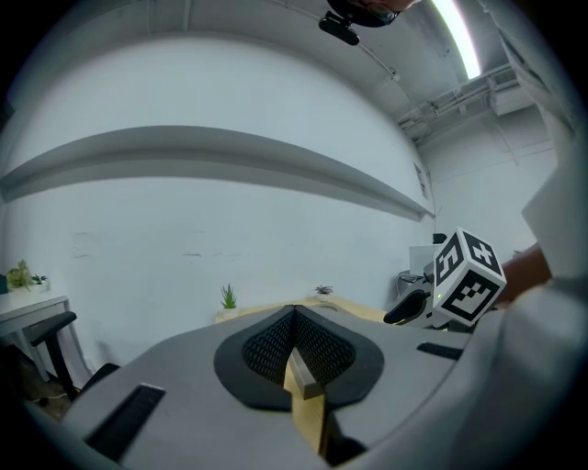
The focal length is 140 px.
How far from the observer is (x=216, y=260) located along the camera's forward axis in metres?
0.544

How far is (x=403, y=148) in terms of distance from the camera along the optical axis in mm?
1467

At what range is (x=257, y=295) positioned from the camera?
0.603 m

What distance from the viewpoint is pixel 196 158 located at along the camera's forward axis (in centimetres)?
53.7

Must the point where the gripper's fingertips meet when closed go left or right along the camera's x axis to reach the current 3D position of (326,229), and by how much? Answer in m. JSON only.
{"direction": "right", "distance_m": 0.192}

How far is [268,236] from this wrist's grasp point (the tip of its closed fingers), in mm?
567

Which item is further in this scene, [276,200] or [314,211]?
[314,211]

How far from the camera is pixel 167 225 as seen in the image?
0.466 metres

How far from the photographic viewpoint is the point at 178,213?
1.613 feet

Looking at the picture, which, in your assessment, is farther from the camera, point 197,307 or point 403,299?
point 197,307

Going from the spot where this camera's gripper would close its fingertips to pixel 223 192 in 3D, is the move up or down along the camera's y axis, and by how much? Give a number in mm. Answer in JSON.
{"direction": "up", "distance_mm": 256}

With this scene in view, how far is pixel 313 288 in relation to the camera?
737 millimetres

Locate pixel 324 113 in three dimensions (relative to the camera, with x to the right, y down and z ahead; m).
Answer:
(0.213, -0.837, 0.749)

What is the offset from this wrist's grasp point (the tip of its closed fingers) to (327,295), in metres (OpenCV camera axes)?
(0.159, 0.237, 0.528)

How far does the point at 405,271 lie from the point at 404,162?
1.327 metres

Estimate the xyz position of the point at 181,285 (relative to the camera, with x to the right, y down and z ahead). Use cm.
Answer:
(-46.4, 20.4, 46.6)

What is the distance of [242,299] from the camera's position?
570 millimetres

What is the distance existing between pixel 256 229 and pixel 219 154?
1.419 feet

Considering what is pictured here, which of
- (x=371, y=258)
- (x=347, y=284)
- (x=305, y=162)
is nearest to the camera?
(x=305, y=162)

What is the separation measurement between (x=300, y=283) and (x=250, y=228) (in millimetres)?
382

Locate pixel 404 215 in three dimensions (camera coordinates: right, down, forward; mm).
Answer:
(1347, -252, 1409)

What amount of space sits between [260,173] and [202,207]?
32.9cm

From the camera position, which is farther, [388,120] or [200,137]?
[388,120]

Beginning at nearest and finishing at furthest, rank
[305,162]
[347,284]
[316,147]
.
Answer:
[316,147]
[305,162]
[347,284]

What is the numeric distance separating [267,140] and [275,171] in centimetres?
18.0

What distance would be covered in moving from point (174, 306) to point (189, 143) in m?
0.729

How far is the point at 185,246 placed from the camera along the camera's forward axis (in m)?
0.493
